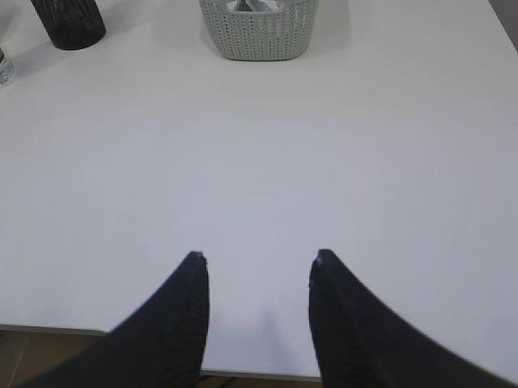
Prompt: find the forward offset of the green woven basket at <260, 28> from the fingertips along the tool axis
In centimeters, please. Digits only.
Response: 41.5

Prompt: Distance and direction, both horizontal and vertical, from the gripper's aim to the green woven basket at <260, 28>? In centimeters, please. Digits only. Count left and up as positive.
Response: -1.2, 3.9

